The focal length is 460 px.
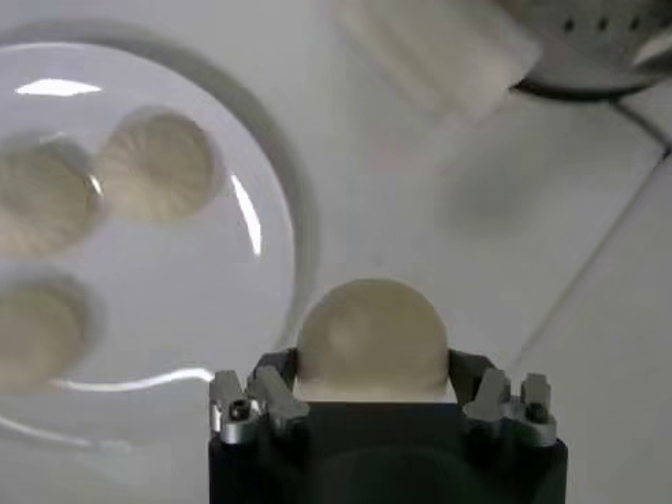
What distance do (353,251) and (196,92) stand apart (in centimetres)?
18.5

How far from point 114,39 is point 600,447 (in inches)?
24.90

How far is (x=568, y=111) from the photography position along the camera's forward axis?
0.44 metres

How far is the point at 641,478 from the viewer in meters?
0.53

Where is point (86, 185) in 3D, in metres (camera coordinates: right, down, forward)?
(-0.195, -0.052, 0.362)

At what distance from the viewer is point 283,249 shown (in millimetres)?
383

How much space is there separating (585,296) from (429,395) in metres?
0.33

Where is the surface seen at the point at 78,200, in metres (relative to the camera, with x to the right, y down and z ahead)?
(-0.196, -0.039, 0.352)

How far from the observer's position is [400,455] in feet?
0.45

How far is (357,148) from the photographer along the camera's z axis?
0.40 m

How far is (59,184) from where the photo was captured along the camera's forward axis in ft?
1.12

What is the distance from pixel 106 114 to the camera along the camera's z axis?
0.35 m

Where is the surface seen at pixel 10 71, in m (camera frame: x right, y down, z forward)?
(-0.230, -0.127, 0.328)

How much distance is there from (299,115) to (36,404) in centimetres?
32.6

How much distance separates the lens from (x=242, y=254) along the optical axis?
1.280ft

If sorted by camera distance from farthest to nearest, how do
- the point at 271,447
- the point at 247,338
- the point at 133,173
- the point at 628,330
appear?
the point at 628,330
the point at 247,338
the point at 133,173
the point at 271,447

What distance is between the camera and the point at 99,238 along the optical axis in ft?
1.22

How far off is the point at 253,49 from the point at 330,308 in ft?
0.80

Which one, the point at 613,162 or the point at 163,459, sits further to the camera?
the point at 613,162

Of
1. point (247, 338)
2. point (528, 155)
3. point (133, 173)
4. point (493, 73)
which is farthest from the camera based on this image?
point (528, 155)

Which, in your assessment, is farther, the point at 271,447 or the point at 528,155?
the point at 528,155

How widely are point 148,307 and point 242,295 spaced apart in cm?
7.9

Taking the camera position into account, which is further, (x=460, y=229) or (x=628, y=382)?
(x=628, y=382)
